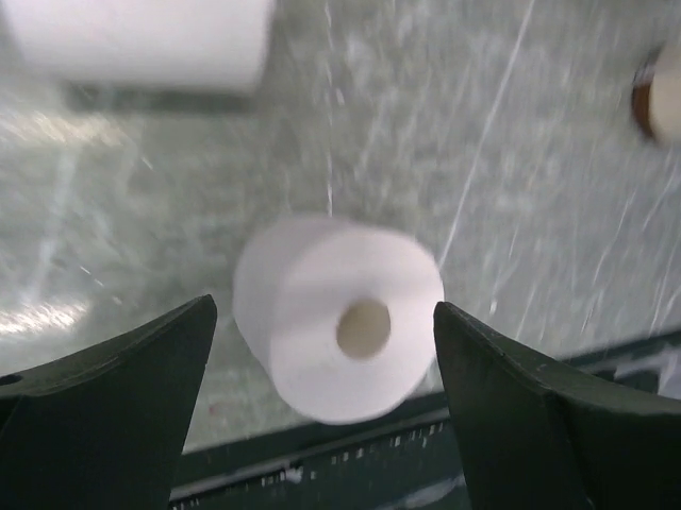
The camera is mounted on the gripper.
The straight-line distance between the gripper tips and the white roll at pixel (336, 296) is 2.7 inches.
